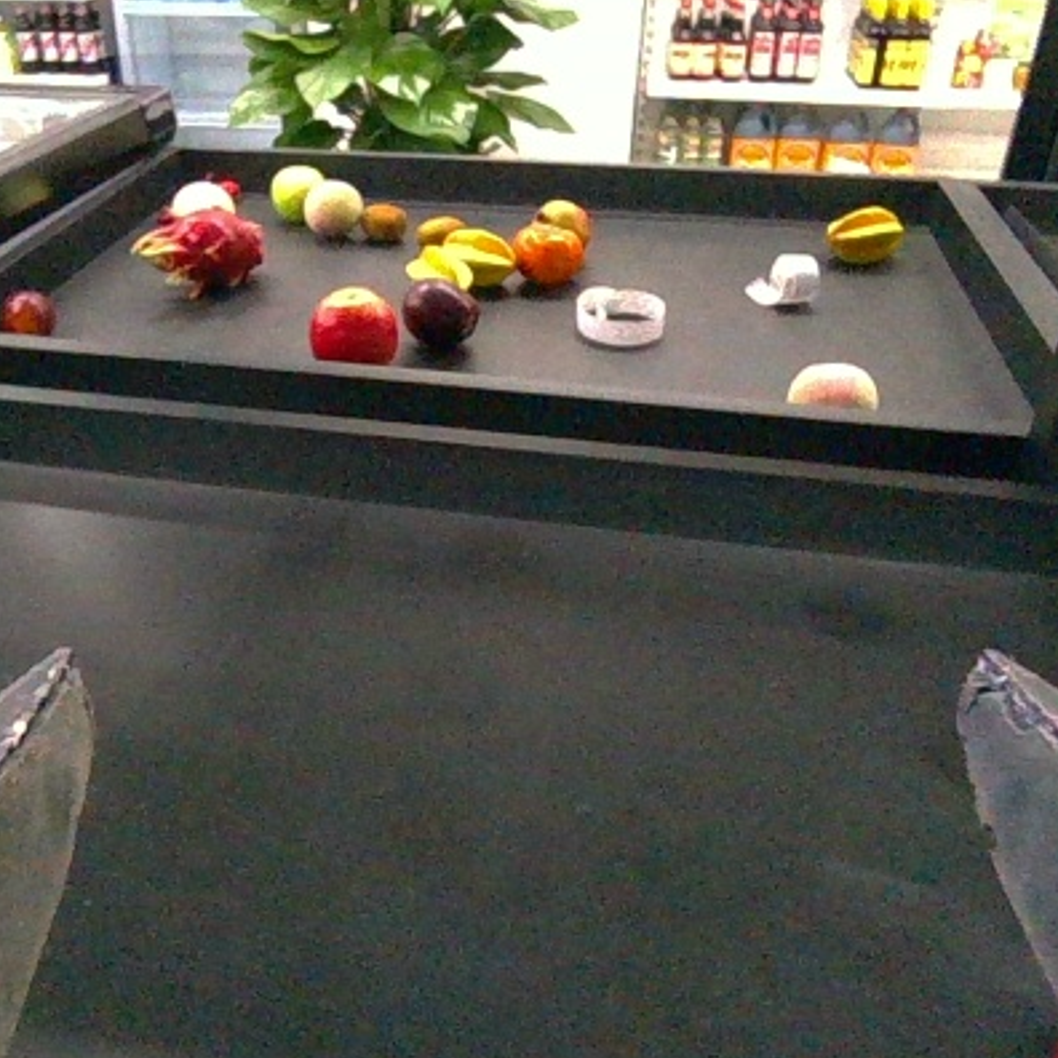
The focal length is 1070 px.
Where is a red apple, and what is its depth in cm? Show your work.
Position in the image: (351, 329)
Opposite edges: (311, 324), (396, 324)
Size in pixels = 396 - 311 = 85 px
True size: about 8.8 cm
Depth = focal length * true size / size in pixels = 1070 * 8.8 / 85 = 110.8 cm
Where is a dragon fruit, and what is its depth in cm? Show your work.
Position in the image: (204, 252)
Opposite edges: (172, 214), (240, 282)
Size in pixels = sqrt((240 - 172)^2 + (282 - 214)^2) = 96 px
True size: about 11.7 cm
Depth = focal length * true size / size in pixels = 1070 * 11.7 / 96 = 130.4 cm
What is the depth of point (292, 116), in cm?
214.8
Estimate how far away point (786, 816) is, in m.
0.622
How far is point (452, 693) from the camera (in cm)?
71.0
